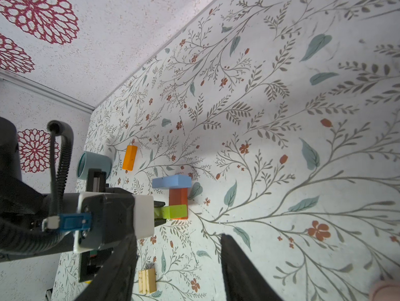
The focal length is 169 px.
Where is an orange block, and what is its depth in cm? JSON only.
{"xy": [130, 158], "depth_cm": 41.3}
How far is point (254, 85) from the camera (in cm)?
23.4
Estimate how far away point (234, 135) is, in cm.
23.9
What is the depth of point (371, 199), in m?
0.136
